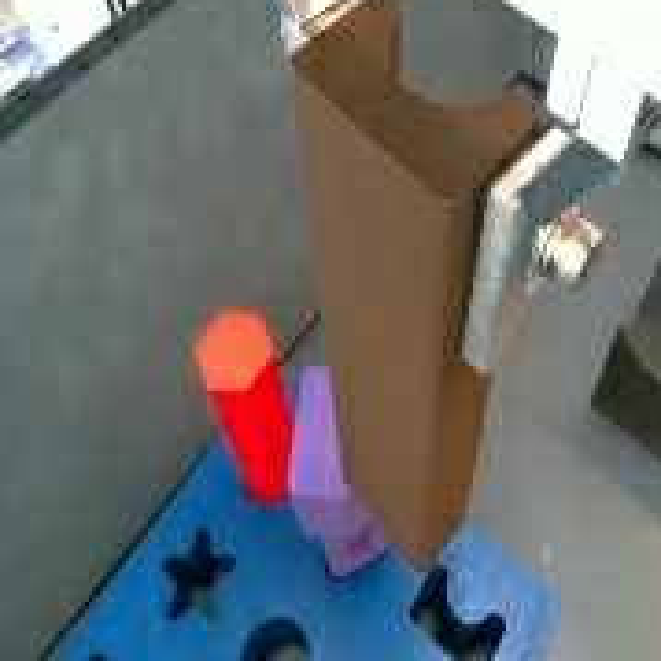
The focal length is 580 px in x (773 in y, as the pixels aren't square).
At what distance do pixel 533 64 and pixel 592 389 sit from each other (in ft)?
0.953

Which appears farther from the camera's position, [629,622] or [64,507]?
[64,507]

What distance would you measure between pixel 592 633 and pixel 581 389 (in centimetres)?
14.2

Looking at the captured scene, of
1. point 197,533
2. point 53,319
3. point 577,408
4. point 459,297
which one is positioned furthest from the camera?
point 577,408

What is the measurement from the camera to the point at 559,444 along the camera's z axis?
42.0 centimetres

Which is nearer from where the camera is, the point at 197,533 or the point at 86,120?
the point at 197,533

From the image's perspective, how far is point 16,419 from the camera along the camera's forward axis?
38.7cm

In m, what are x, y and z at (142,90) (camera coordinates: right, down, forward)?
(-0.133, -0.128, 0.427)

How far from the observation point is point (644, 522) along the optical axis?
386 mm

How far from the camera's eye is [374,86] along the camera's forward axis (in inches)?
4.79

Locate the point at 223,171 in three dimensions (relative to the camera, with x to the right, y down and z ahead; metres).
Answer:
(-0.081, -0.091, 0.454)

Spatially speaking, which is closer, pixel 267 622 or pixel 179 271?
pixel 267 622

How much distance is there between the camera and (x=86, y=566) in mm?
405

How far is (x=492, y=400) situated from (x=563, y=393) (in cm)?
5.5

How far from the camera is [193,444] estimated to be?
1.447ft

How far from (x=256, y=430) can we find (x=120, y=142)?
203 millimetres

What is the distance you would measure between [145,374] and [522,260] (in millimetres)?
359

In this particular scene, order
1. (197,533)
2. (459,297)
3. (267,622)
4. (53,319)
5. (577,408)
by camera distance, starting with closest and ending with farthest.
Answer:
(459,297) < (267,622) < (197,533) < (53,319) < (577,408)

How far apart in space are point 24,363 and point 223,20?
0.775ft

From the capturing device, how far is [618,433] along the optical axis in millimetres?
419

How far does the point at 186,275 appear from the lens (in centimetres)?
44.0

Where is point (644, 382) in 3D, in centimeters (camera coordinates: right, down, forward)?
(21.6, 2.6, 38.0)

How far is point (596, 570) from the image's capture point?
375 millimetres
